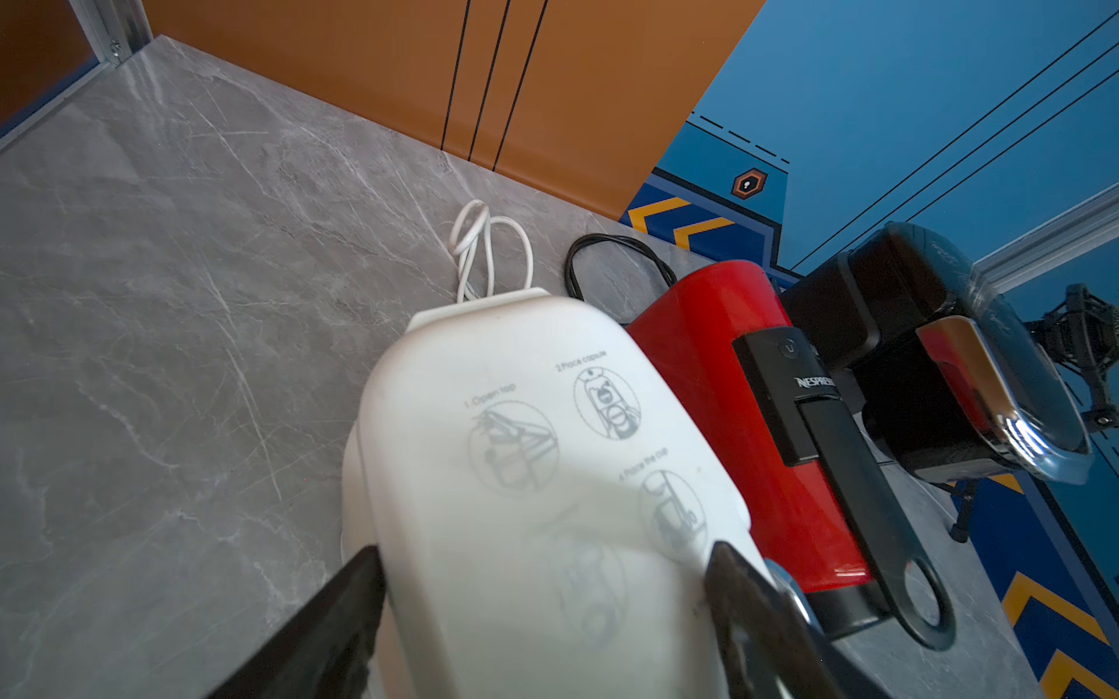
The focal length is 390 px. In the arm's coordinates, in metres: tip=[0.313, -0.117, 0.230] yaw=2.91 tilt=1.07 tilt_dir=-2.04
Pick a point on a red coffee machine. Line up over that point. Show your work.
Red coffee machine: pixel (717, 336)
Where the gripper would land: (545, 565)
Gap right in the picture ≈ 0.139 m
Gap up in the picture ≈ 0.126 m
Picture right, in the arm's axes = (cos(yaw), sin(yaw)) = (cos(2.91), sin(2.91)) = (-0.973, 0.230)
Picture up, in the arm's axes = (-sin(yaw), cos(yaw)) = (-0.230, -0.973)
Move = gap right * picture right + gap up * picture up = 0.139 * (-0.973, 0.230) + 0.126 * (-0.230, -0.973) = (-0.164, -0.091) m
Target = tip + move = (0.313, -0.117) + (-0.164, -0.091) = (0.149, -0.208) m
Distance to move = sqrt((-0.164)^2 + (-0.091)^2) = 0.188 m
Already lined up (within 0.02 m)? 0.188 >= 0.02, so no
